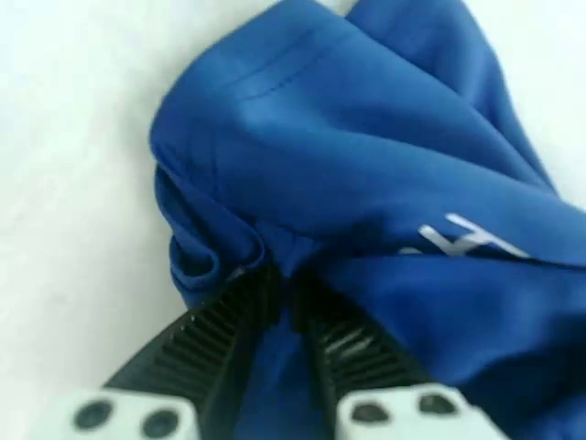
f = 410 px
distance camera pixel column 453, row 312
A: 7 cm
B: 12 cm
B: 12 cm
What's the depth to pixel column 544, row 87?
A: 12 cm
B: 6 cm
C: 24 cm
A: 12 cm
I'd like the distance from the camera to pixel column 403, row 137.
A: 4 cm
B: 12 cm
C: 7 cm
B: 12 cm
